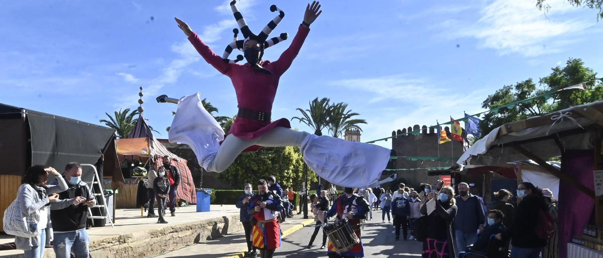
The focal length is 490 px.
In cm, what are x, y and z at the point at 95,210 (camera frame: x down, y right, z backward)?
(176, -443, -1054)

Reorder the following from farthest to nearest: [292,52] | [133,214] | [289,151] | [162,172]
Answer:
[289,151] → [133,214] → [162,172] → [292,52]

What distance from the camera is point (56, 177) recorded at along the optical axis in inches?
242

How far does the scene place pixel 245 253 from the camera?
11023 mm

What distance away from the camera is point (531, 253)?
671 cm

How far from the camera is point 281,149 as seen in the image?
35.5 metres

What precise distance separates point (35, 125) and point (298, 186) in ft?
96.8

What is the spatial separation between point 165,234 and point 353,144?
7418mm

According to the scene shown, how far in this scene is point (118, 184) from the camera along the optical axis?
11.8m

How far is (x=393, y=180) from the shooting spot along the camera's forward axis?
4.25 meters

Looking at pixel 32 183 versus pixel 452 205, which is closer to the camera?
pixel 32 183

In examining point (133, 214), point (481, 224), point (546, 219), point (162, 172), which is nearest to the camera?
point (546, 219)

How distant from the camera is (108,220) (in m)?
9.81

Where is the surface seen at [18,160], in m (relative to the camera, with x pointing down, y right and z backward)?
(0.56, -5.08, -8.80)

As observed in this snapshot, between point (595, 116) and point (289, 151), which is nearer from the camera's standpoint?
point (595, 116)

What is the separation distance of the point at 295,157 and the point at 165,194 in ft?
79.3

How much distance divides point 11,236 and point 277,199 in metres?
4.72

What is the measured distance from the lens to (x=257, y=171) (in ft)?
117

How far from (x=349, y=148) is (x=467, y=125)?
2489 centimetres

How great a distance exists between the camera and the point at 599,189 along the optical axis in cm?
673

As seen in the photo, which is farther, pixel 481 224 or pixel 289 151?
pixel 289 151

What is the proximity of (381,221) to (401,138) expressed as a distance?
2913cm

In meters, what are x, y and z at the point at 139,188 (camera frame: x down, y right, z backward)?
(1.89, -5.17, -15.66)
